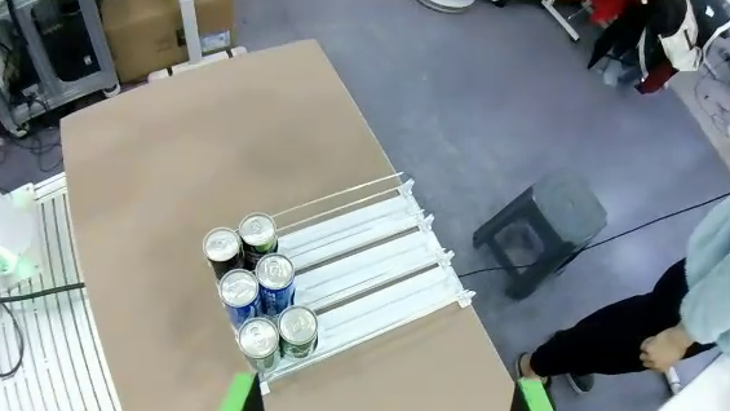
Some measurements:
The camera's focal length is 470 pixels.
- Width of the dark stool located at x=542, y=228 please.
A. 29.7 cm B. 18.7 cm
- A
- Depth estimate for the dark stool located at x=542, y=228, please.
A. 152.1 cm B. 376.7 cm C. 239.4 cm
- A
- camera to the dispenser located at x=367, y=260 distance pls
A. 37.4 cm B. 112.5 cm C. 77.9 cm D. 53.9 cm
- C
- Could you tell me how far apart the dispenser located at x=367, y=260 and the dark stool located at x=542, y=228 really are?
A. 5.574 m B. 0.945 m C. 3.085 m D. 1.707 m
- B
